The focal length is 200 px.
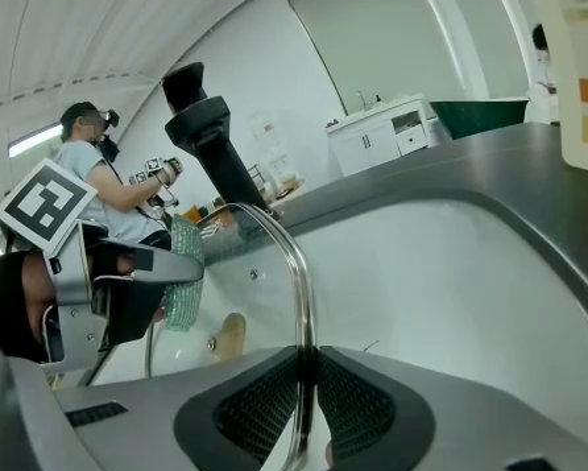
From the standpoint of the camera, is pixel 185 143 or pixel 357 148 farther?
pixel 357 148

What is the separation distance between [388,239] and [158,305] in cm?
23.2

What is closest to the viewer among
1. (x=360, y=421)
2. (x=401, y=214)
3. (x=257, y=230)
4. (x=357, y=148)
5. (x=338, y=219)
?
(x=360, y=421)

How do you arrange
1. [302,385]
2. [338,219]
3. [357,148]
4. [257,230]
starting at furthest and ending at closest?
[357,148] → [257,230] → [338,219] → [302,385]

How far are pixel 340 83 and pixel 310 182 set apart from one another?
128.0 centimetres

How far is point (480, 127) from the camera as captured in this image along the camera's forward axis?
121.0 centimetres

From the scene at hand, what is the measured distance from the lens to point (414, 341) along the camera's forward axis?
0.147 meters

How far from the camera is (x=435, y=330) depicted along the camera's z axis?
132mm

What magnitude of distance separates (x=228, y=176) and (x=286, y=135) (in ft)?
8.062

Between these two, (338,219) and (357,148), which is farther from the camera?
(357,148)

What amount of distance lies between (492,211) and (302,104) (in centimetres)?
259.4

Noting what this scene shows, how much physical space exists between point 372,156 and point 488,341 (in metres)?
2.085

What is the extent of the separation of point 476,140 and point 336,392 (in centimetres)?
26.9

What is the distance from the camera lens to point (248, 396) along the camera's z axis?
0.206 feet

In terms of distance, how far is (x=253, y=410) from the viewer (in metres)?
0.064

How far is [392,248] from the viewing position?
16.1 cm

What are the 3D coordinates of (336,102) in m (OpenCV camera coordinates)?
(0.473, -1.577, 2.077)

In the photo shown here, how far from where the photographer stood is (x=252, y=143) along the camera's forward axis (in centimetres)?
250.4

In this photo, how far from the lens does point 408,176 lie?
0.166m

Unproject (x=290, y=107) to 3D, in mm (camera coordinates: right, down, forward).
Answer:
(-63, -1551, 2203)

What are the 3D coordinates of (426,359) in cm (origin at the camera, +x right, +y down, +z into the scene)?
(11.4, 10.8, 13.2)

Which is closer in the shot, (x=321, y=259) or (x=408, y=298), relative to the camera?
(x=408, y=298)

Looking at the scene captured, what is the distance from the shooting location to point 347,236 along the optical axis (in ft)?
0.591
